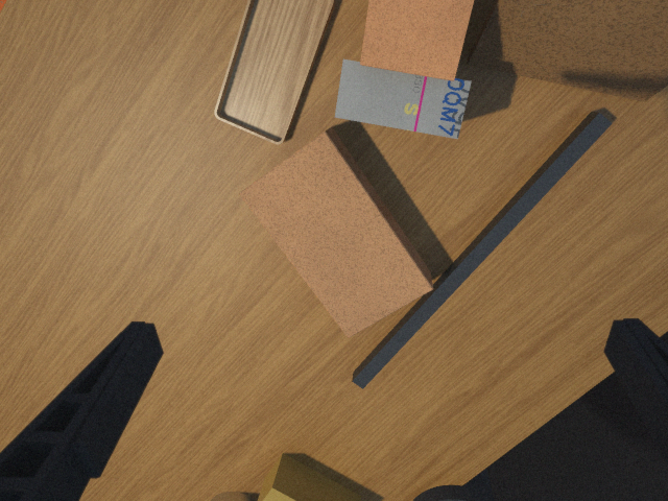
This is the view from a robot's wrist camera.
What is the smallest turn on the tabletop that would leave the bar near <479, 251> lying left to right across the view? 53 deg
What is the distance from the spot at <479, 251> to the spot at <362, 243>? 9.2cm
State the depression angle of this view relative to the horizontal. 70 deg
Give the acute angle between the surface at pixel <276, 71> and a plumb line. 90 deg
